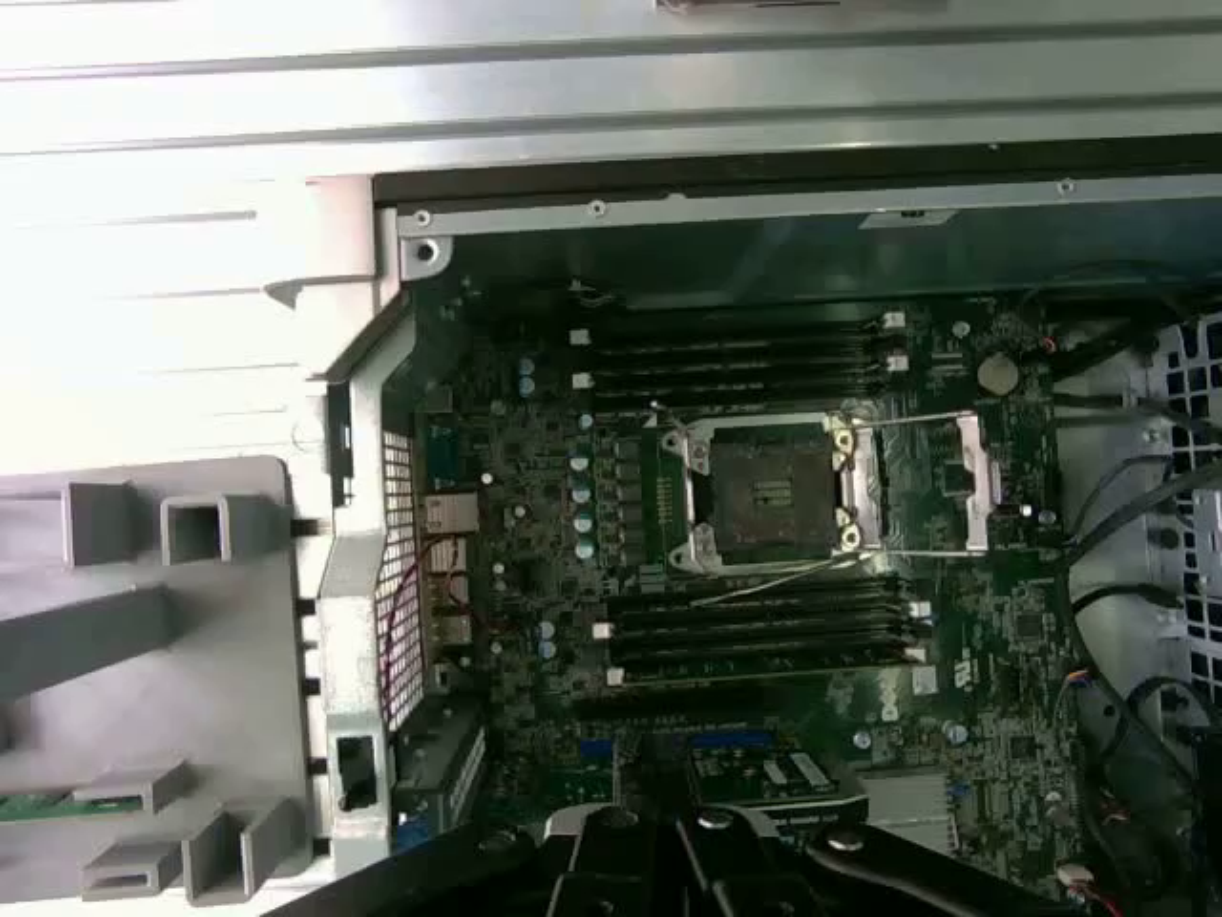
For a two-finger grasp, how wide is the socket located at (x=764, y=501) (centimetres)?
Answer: Approximately 5.6 cm.
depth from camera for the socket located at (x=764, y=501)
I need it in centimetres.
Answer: It's about 36.2 cm away.
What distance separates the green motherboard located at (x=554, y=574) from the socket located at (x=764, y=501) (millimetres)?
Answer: About 106 mm.
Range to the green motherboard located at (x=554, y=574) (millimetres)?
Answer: The depth is 361 mm.
